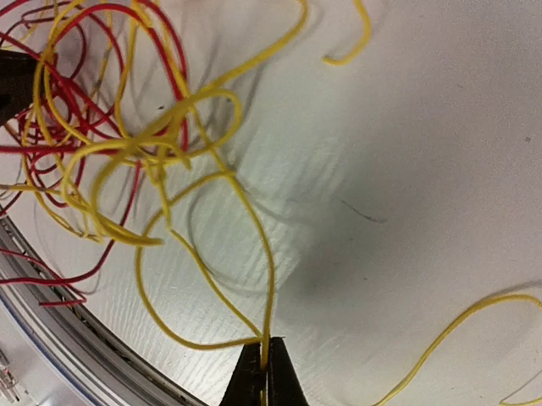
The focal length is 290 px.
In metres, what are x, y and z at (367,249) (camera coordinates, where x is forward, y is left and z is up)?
(0.087, -0.032, -0.015)

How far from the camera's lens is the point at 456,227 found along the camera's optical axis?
2.96 inches

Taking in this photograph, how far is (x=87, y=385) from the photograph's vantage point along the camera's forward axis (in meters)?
0.179

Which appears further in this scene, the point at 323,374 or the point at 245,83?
the point at 323,374

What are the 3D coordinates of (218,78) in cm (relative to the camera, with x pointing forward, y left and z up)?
(8.6, 1.5, 4.0)

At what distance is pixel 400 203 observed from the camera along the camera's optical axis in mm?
79

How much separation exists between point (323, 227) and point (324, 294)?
0.084 feet

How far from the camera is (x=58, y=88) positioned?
9.9 cm

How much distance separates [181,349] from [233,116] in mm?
118

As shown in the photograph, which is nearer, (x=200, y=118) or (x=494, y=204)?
(x=494, y=204)

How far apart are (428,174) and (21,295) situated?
29.7cm

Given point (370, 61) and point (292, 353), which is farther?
point (292, 353)

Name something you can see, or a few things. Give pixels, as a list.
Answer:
- yellow cable (260, 229)

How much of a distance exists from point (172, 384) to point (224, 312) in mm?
100

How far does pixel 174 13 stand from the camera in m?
0.083

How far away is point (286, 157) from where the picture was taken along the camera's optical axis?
8.7cm

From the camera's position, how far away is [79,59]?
10.2 centimetres

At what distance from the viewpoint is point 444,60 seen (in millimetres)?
63
